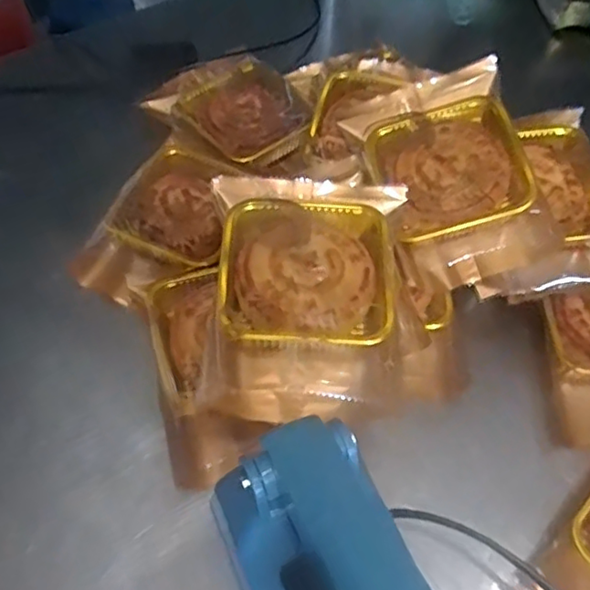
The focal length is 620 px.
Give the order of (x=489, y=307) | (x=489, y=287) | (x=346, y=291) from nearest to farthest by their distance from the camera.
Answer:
(x=346, y=291), (x=489, y=287), (x=489, y=307)

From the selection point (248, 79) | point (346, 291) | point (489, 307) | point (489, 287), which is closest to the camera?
point (346, 291)

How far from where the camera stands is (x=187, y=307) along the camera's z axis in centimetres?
37.5

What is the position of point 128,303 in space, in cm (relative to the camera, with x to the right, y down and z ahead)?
(-10.9, 0.6, 40.4)

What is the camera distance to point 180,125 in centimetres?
46.6

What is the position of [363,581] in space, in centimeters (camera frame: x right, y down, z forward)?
(2.8, 11.5, 24.9)

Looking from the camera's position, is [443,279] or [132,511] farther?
[443,279]

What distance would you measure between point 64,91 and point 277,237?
297 millimetres

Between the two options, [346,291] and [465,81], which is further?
[465,81]

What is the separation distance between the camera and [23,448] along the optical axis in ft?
1.177

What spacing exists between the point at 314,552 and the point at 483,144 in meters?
0.258

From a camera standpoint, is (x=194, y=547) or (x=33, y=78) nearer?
(x=194, y=547)

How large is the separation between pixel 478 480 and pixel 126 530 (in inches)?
8.08

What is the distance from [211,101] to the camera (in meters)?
0.479

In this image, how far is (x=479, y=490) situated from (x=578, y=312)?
4.94 inches

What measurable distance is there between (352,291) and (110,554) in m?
0.185

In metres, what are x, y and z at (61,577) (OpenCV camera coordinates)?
(-0.119, 0.144, 0.316)

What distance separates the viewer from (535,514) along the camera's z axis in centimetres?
36.7

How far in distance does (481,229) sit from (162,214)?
205 millimetres

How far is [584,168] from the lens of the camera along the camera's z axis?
407 mm

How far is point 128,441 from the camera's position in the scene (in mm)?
353

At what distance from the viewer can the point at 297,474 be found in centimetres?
24.4

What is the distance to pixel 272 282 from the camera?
312 millimetres
